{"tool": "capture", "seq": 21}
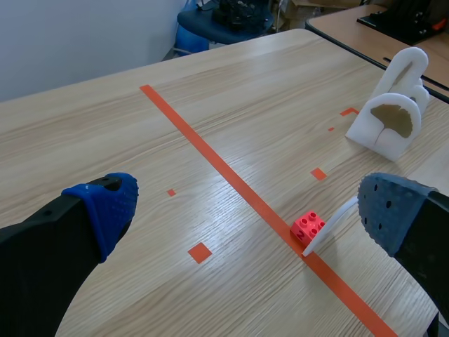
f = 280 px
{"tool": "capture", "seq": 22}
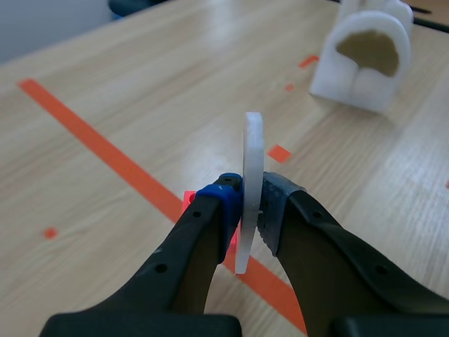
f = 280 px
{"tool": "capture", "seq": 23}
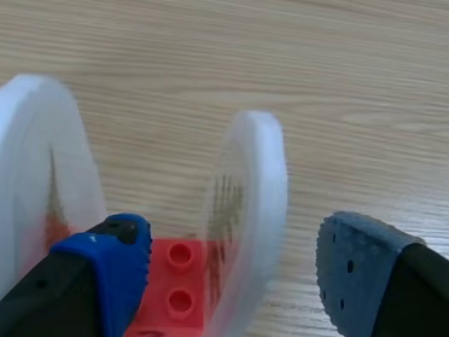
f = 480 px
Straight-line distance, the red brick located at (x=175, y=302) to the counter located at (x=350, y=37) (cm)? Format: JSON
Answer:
{"result_cm": 18.7}
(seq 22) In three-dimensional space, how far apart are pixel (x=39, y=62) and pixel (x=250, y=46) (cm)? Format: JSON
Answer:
{"result_cm": 30.5}
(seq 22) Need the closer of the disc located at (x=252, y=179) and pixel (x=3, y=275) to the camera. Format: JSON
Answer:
{"result": "disc located at (x=252, y=179)"}
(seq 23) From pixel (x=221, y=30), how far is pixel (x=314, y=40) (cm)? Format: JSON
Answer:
{"result_cm": 5.0}
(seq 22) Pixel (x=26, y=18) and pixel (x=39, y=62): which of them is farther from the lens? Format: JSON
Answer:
{"result": "pixel (x=26, y=18)"}
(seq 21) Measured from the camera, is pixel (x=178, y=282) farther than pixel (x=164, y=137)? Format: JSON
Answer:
{"result": false}
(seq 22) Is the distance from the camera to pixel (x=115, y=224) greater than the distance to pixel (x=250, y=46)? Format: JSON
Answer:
{"result": false}
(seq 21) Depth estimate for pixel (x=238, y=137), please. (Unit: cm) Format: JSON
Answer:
{"result_cm": 44.4}
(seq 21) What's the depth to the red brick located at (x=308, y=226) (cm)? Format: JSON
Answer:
{"result_cm": 32.9}
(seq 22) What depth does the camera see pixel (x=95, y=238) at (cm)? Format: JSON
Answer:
{"result_cm": 22.0}
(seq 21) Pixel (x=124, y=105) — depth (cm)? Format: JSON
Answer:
{"result_cm": 46.3}
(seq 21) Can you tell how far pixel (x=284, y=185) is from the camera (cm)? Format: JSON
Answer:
{"result_cm": 39.0}
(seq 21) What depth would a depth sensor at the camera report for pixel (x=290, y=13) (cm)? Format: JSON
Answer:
{"result_cm": 186.7}
